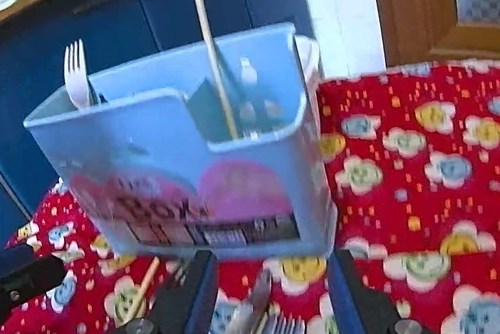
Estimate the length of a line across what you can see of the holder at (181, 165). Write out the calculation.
Actual size ~ 14.2 cm
Edge pixels: (166, 50), (188, 258)
Size in the image = sqrt((188 - 166)**2 + (258 - 50)**2) = 209 px
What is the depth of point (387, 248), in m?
0.23
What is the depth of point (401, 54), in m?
1.28
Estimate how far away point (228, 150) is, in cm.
18.2
